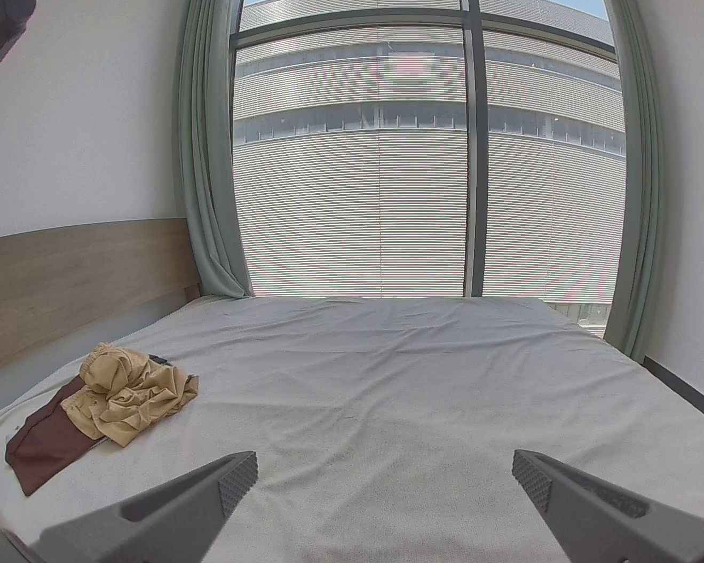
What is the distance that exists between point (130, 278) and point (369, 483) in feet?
4.437

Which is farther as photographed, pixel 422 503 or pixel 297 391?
pixel 297 391

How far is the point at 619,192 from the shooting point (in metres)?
1.146

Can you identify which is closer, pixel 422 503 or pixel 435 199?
pixel 422 503

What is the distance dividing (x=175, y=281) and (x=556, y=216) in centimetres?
212.5

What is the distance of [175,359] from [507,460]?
0.919 metres

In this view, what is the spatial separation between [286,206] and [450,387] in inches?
52.28

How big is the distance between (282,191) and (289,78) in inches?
27.08

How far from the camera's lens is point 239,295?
1544 millimetres

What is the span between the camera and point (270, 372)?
2.316 ft

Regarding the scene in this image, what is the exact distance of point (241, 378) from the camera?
2.226 ft

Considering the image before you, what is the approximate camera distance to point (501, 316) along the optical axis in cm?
104.8

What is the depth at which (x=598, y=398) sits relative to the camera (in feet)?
1.467

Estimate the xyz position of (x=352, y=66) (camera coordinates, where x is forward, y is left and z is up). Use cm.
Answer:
(139.2, 2.9, 123.8)

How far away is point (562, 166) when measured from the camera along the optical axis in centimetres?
121.4

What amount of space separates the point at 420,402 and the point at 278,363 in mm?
414

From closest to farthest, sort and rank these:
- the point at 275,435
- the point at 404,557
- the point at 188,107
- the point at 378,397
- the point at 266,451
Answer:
the point at 404,557 → the point at 266,451 → the point at 275,435 → the point at 378,397 → the point at 188,107

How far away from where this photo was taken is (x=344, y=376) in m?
0.667

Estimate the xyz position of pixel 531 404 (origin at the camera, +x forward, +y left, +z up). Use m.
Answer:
(0.476, -0.382, -0.256)

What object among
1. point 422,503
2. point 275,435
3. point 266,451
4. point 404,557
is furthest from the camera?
point 275,435

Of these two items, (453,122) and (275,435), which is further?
(453,122)

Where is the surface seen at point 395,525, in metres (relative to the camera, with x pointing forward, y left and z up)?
(0.270, -0.049, -0.311)

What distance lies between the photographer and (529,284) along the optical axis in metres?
1.357
